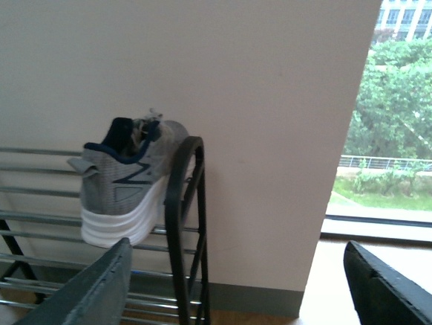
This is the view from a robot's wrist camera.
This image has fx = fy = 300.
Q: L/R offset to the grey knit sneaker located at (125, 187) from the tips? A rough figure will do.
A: Left 11 cm.
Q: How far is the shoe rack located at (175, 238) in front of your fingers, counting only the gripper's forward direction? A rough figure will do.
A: 17 cm.
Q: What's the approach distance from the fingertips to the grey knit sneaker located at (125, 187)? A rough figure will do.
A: 20 cm.
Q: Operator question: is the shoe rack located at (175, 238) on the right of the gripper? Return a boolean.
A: False
